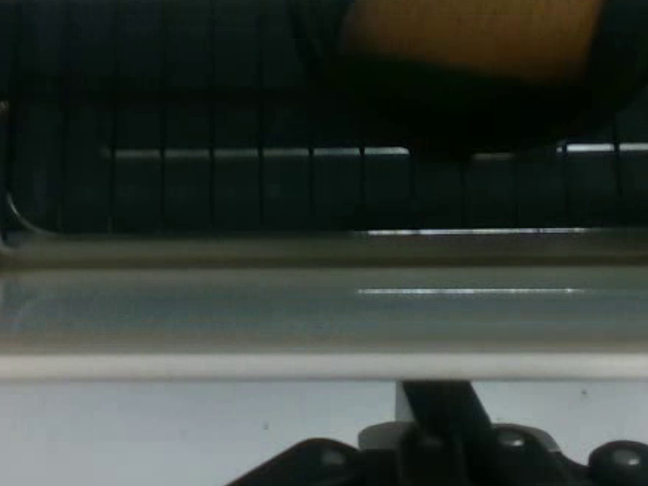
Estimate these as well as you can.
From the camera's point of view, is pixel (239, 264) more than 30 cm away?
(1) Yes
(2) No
(1)
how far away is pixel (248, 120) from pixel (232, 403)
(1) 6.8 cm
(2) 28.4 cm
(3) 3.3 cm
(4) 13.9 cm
(4)
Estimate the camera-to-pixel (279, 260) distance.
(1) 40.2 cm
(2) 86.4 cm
(1)
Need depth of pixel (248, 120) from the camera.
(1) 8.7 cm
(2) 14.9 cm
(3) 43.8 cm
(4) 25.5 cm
(3)
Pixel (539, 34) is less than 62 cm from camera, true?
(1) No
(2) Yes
(2)
